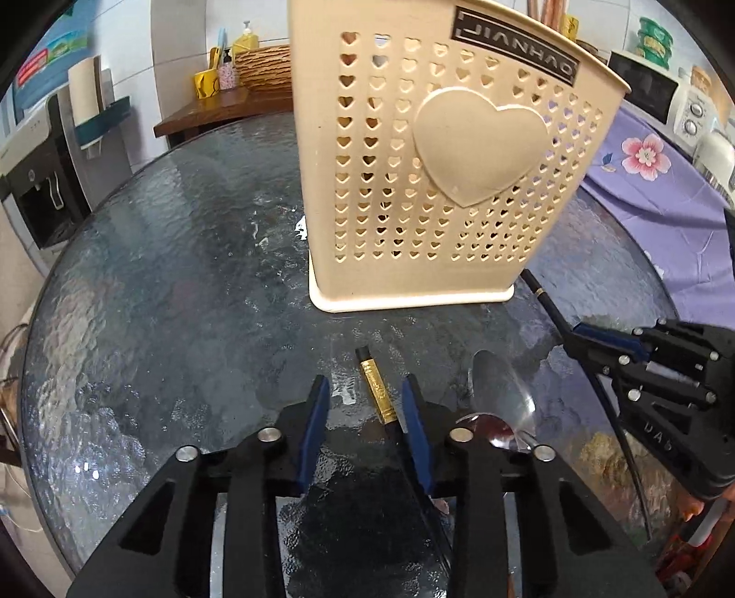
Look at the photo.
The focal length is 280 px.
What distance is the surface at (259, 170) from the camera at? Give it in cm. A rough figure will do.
26 cm.
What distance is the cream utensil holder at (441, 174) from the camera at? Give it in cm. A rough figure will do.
9 cm.
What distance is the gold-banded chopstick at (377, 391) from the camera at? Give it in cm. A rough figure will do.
13 cm.
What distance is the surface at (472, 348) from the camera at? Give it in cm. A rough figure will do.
15 cm.
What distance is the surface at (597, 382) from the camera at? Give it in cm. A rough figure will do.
14 cm.
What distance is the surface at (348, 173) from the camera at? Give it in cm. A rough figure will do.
9 cm.
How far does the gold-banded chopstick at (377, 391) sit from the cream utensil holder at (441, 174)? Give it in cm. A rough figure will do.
10 cm.
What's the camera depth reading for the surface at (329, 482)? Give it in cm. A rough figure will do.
11 cm.
